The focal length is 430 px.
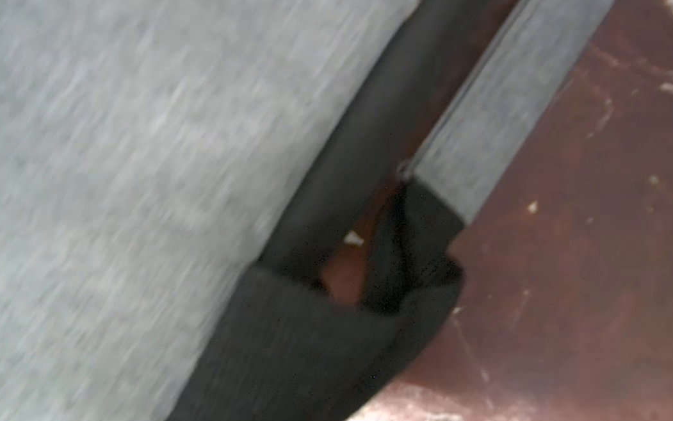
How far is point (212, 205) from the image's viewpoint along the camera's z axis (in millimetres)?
69

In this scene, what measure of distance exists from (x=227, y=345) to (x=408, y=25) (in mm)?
58

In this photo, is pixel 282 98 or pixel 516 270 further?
pixel 516 270

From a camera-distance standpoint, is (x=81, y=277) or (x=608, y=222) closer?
(x=81, y=277)

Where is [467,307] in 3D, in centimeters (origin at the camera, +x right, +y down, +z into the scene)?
(3.6, 2.5, 12.8)

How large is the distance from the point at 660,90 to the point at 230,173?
0.374 ft

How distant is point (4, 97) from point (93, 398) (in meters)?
0.048

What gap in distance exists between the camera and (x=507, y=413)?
130mm

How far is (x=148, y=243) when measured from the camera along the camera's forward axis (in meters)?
0.067

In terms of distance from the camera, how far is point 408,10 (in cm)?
7.3

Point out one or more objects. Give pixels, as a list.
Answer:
- black strap (297, 352)

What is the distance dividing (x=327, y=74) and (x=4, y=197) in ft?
0.180

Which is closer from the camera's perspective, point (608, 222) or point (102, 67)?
point (102, 67)

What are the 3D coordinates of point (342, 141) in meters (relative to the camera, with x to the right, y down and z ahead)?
(0.001, -0.011, 0.073)

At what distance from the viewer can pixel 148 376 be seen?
7.1 centimetres

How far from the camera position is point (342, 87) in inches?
2.83

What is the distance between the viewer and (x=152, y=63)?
6.4cm

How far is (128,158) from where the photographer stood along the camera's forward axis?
64mm
